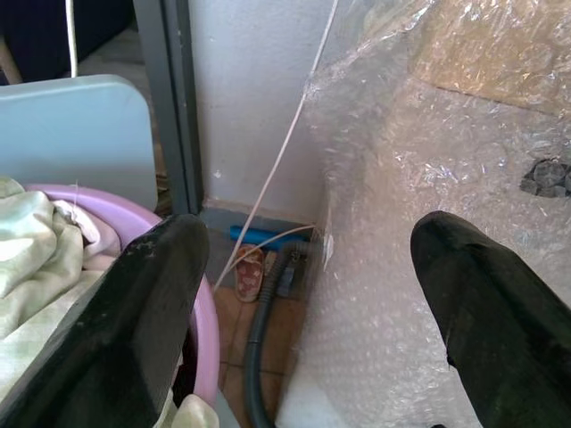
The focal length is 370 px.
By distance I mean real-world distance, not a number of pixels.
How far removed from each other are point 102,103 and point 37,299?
0.206 meters

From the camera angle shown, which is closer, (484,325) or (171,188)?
(484,325)

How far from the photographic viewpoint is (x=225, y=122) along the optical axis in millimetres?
821

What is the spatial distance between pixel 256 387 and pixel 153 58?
696mm

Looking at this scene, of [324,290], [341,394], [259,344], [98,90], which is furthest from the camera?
[259,344]

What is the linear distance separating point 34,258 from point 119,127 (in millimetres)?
171

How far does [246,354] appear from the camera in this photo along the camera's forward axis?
817mm

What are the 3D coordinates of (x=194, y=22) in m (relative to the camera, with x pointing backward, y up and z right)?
(-0.677, 0.354, -0.175)

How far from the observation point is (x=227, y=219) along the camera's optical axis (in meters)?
0.997

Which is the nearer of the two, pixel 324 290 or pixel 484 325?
pixel 484 325

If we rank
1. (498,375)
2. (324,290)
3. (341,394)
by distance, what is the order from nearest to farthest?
(498,375)
(324,290)
(341,394)

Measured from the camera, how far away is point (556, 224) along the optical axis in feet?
0.443

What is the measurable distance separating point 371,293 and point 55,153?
0.336 meters

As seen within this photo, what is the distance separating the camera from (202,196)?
0.977 meters

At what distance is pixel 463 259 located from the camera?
3.02 inches

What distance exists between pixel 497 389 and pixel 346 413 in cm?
30.5

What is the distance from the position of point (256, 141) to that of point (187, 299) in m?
0.782

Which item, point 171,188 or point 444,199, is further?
point 171,188

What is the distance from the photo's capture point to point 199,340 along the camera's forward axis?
251mm

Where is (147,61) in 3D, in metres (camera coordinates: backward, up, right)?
(-0.686, 0.285, -0.265)

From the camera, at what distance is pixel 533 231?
13.8 cm

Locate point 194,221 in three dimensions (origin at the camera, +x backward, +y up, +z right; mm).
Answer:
(-96, -2, -24)

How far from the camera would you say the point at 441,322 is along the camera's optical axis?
86mm
